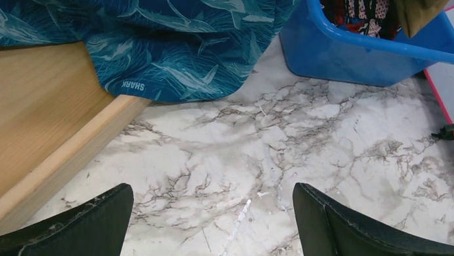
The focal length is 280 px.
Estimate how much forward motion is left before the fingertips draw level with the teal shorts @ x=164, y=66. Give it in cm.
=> 22.2 cm.
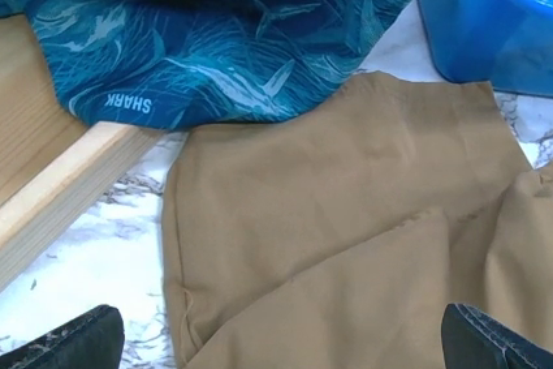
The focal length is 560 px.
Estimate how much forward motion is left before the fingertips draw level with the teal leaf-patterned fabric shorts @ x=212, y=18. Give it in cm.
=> 25.3 cm.
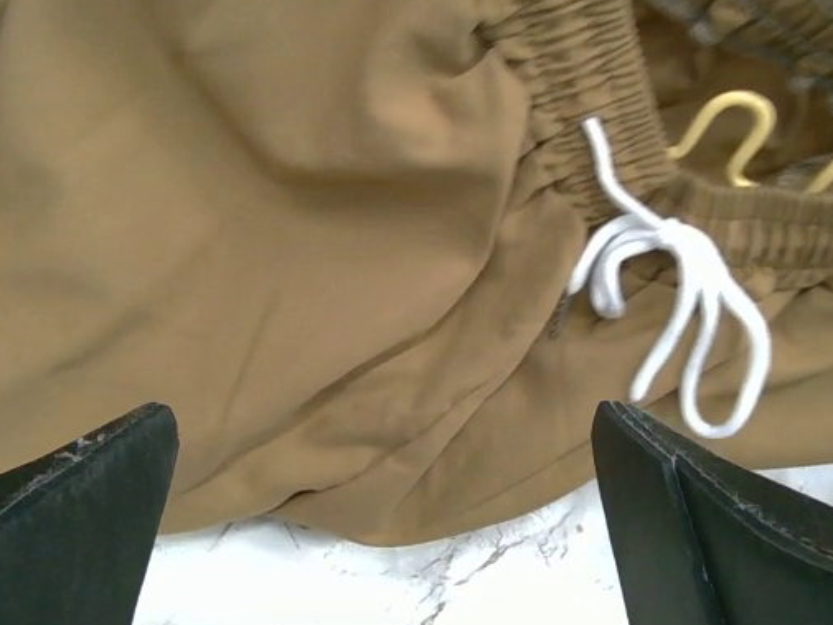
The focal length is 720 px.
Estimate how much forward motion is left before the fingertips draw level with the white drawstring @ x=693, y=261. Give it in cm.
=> 9.2 cm.
